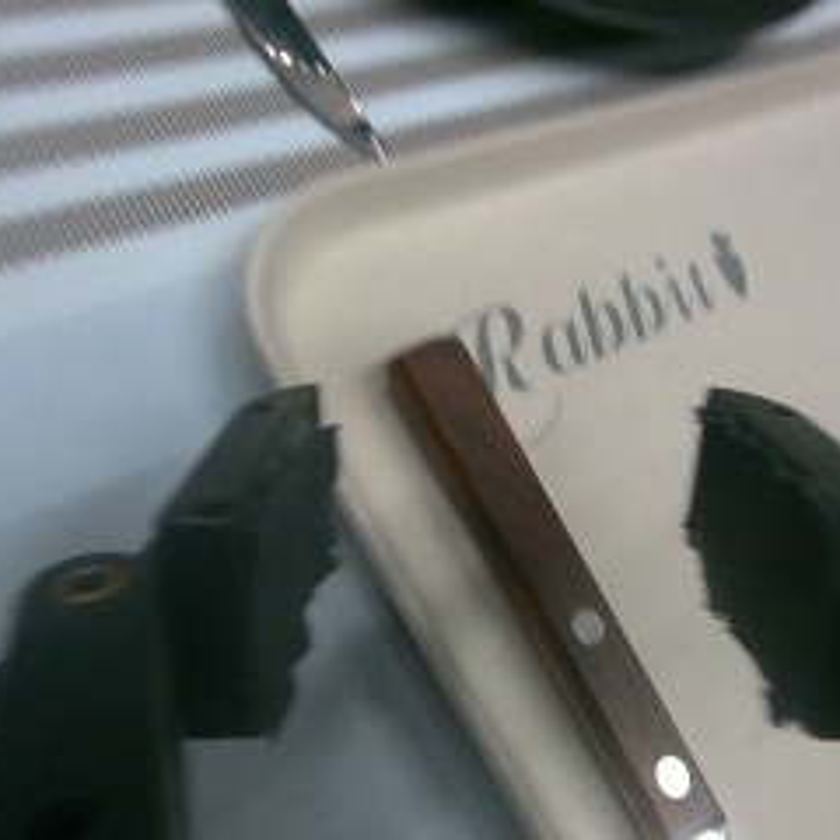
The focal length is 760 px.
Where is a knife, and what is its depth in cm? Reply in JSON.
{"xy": [439, 390], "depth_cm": 14.9}
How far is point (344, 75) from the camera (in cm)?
19.5
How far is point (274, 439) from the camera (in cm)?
8.8
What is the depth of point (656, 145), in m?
0.210
